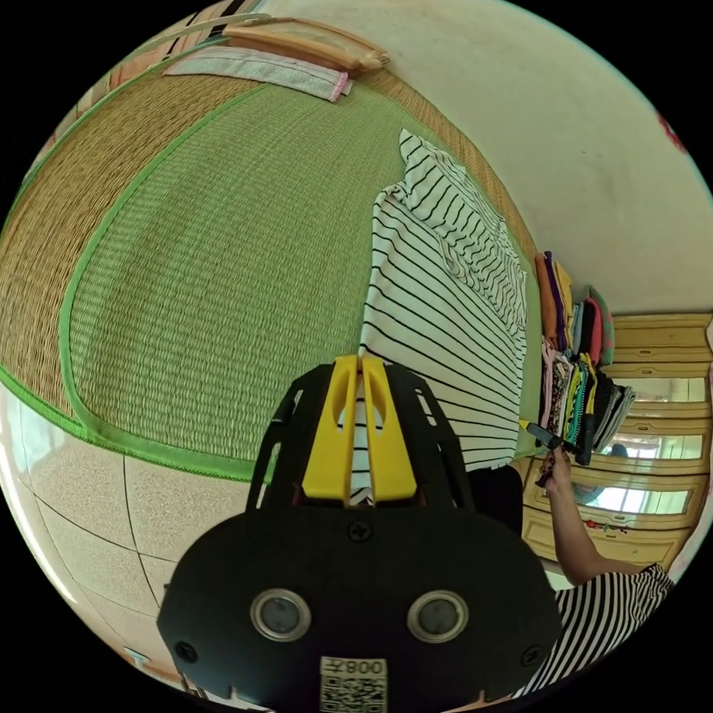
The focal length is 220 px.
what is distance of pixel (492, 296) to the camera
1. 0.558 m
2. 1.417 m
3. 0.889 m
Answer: 1
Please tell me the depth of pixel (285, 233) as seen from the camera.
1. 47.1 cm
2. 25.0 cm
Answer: 2
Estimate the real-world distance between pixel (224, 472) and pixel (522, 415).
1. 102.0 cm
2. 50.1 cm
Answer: 1
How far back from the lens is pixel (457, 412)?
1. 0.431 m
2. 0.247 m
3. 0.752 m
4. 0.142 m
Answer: 1
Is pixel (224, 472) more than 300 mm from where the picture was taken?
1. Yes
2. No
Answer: 2
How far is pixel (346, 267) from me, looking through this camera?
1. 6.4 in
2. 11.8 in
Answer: 2
